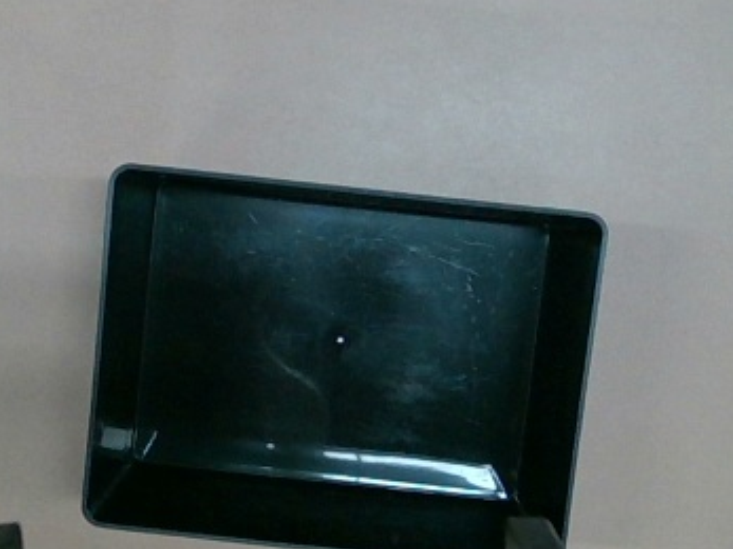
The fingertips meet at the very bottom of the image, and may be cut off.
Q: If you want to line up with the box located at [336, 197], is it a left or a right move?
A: right
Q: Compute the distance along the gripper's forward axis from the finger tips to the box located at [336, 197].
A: 44.5 centimeters
